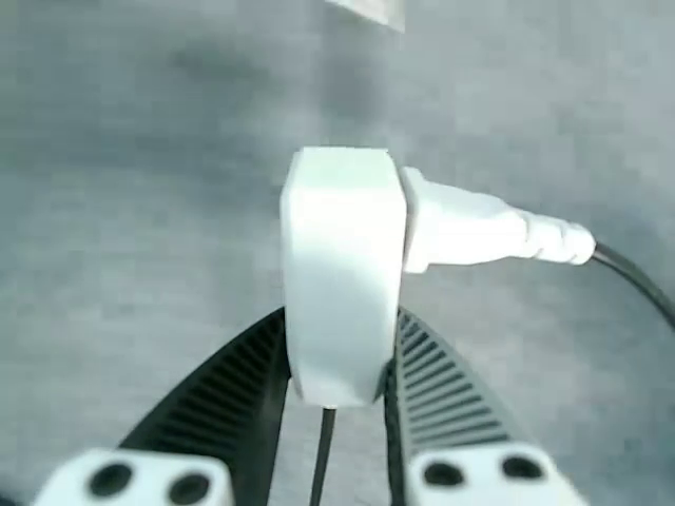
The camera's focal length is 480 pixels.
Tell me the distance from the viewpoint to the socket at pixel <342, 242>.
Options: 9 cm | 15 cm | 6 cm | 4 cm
9 cm
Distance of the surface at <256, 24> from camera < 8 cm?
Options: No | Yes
No
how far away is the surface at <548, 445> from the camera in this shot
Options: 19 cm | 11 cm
19 cm
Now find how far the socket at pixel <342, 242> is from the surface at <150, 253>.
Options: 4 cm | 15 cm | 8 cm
15 cm
